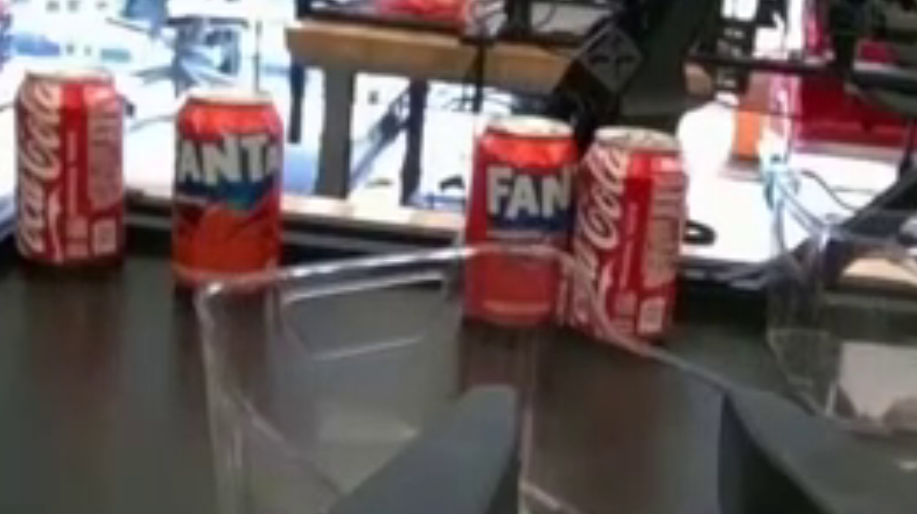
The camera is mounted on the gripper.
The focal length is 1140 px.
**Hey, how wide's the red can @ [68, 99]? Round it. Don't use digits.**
Six centimetres.

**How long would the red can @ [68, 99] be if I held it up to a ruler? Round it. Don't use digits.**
Twelve centimetres.

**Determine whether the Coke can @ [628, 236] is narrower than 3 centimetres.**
No.

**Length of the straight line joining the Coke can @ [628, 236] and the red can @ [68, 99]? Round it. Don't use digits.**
Thirty-five centimetres.

